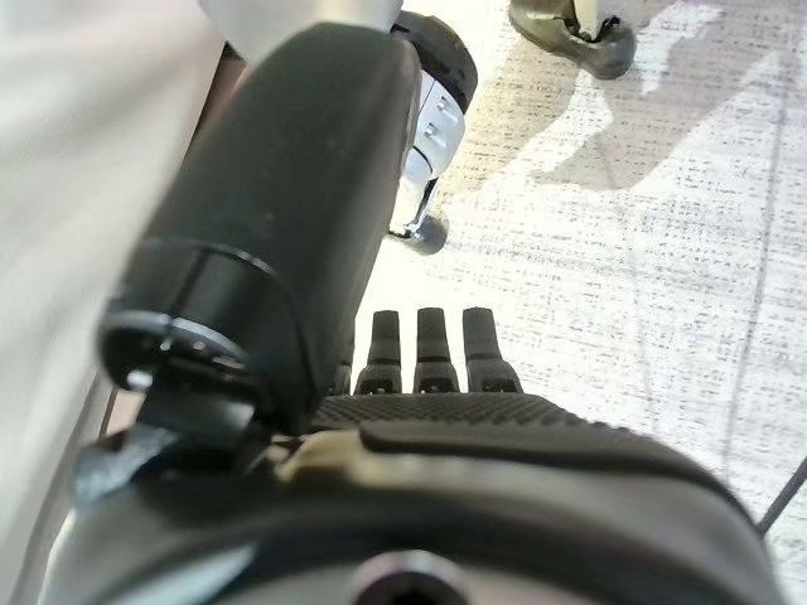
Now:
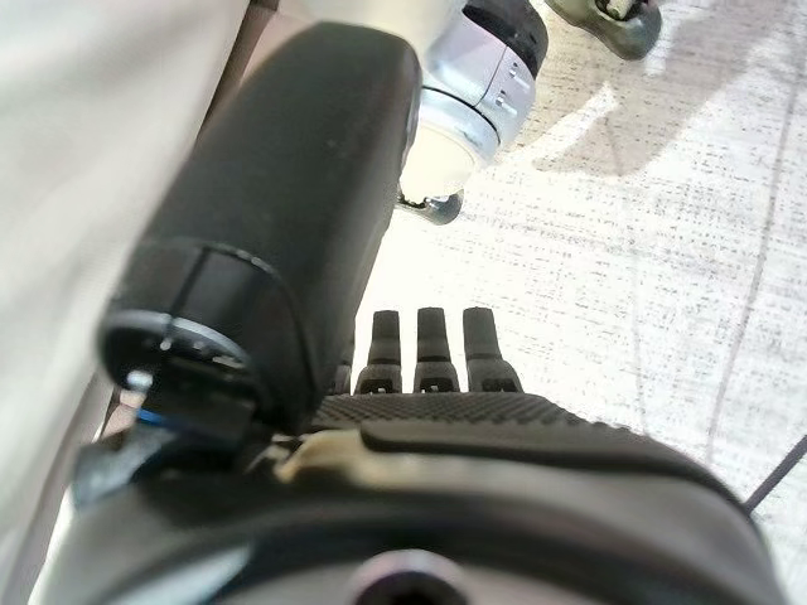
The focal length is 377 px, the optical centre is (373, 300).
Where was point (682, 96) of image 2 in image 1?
[659, 114]
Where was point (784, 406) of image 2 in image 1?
[800, 422]
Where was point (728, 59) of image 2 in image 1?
[702, 76]
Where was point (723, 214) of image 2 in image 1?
[712, 228]
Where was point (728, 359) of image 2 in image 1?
[735, 376]
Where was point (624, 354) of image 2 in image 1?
[625, 377]
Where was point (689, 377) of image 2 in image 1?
[695, 397]
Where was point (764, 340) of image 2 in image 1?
[771, 354]
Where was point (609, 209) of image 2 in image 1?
[595, 230]
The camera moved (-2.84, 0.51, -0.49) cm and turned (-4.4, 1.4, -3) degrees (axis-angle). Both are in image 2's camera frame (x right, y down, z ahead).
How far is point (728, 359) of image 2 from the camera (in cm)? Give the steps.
In image 1: (735, 376)
Lens distortion: small
With the camera's turn undone = (735, 376) rotated by (4.4, -1.4, 3) degrees = (709, 363)
Shift in x = 709 - 728 = -19 px
Pixels from centre = 709 - 373 = 336 px
Depth = (focal length × move right - pixels from centre × move ahead) / shift = (377 × (-2.84) - 336 × (-0.49)) / (-19) = (-1070.68 - (-164.64)) / (-19) = -906.04 / (-19) = 47.7 cm
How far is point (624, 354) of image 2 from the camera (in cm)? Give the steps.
In image 1: (625, 377)
Lens distortion: small
With the camera's turn undone = (625, 377) rotated by (4.4, -1.4, 3) degrees = (605, 359)
Shift in x = 605 - 624 = -19 px
Pixels from centre = 605 - 373 = 232 px
Depth = (focal length × move right - pixels from centre × move ahead) / shift = (377 × (-2.84) - 232 × (-0.49)) / (-19) = (-1070.68 - (-113.68)) / (-19) = -957 / (-19) = 50.4 cm
